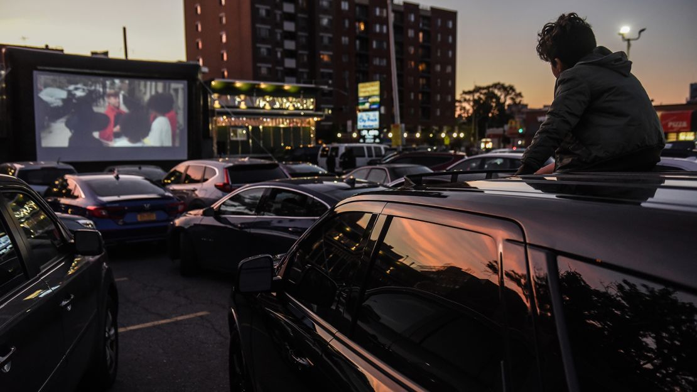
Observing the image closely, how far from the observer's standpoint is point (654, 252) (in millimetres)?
1004

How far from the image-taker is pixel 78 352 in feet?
10.1

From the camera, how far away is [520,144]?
51125mm

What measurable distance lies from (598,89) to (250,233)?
4.96 meters

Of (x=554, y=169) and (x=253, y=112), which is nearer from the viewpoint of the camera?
(x=554, y=169)

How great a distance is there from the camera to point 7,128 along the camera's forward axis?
25312 mm

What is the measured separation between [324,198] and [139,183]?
538 centimetres

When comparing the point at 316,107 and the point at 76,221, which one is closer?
the point at 76,221

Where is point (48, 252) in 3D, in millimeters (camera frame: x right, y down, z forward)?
(-1828, 346, 3182)

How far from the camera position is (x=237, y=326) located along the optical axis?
3145mm

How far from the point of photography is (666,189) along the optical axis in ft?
4.42

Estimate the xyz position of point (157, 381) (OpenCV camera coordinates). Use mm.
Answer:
(-1530, 1485, 4184)

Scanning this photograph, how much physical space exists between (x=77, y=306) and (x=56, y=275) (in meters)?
0.23

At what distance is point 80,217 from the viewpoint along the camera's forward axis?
880cm

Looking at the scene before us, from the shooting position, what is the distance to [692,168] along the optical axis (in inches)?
294

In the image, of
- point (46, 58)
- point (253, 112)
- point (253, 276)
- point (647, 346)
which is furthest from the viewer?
point (253, 112)

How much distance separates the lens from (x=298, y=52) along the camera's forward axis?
76.7 m

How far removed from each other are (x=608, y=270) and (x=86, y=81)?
1142 inches

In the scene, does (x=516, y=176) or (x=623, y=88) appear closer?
(x=516, y=176)

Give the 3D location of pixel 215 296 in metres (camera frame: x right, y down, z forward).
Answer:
(-1.72, 1.29, 6.75)

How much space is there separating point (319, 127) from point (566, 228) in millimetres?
75762

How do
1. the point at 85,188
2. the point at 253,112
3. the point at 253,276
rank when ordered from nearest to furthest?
the point at 253,276 < the point at 85,188 < the point at 253,112

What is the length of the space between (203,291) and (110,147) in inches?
882
